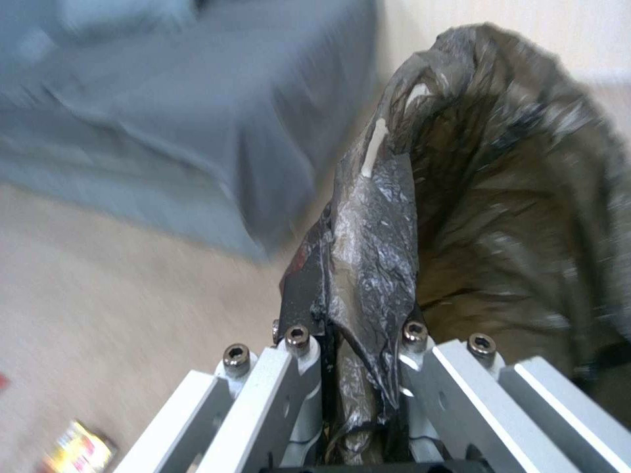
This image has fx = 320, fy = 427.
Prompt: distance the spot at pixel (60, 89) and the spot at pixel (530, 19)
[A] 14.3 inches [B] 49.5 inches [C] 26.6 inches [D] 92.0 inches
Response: [B]

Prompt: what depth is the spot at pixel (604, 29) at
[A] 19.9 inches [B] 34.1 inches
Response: [B]

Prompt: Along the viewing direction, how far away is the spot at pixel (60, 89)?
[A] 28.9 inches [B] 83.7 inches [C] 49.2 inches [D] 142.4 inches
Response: [A]

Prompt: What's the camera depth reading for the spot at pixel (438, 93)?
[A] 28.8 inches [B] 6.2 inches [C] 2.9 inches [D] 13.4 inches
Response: [B]

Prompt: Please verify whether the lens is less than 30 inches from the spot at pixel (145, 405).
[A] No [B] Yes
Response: [B]

